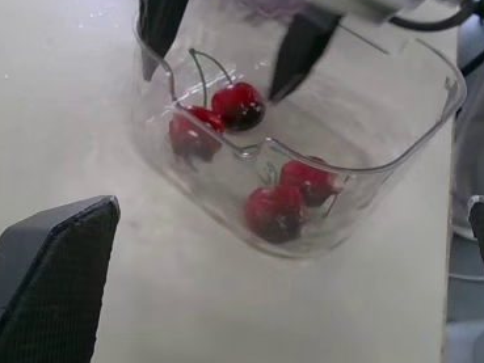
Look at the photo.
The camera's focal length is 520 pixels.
Query: Can the hand, opened 1 centimetre, get around the red cherry at (274, 210)?
Result: no
Query: Which one is farther, camera-wise: the green stem at (192, 50) or the red cherry at (274, 210)?
Result: the green stem
